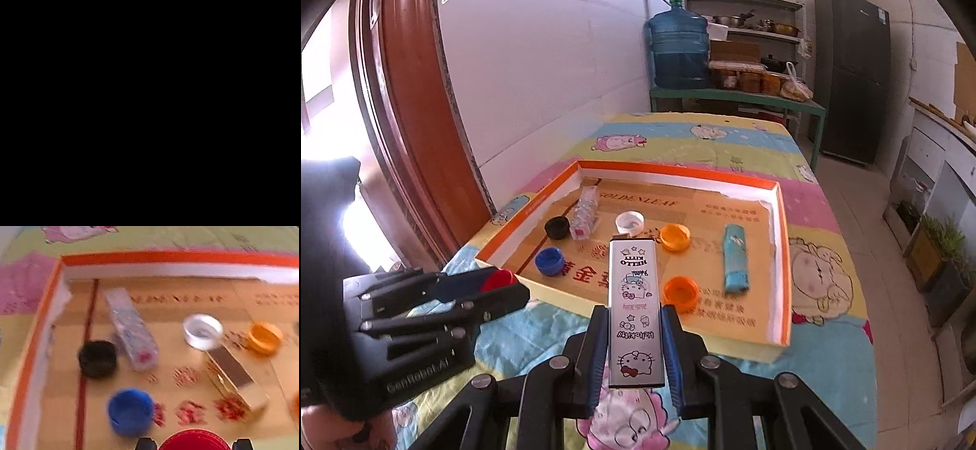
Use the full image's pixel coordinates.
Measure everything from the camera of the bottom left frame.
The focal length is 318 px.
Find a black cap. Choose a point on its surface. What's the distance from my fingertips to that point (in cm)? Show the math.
Where the fingertips would meet: at (195, 448), depth ≈ 13.1 cm
Black cap: at (98, 358), depth ≈ 22.3 cm
Ahead = object depth - fingertip depth = 22.3 - 13.1 = 9.2 cm
Right of the fingertips ≈ -7.1 cm
Down from the fingertips ≈ -4.0 cm
Distance = √(ahead² + right² + down²) = √(9.2² + (-7.1)² + (-4.0)²) = 12.3 cm
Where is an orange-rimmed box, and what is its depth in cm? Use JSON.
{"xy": [33, 369], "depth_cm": 20.5}
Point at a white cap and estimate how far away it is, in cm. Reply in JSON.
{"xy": [202, 331], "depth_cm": 26.3}
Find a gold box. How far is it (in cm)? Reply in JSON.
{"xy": [237, 384], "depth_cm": 21.2}
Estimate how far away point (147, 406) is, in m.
0.200
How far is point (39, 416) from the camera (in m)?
0.196
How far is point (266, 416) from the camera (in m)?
0.220
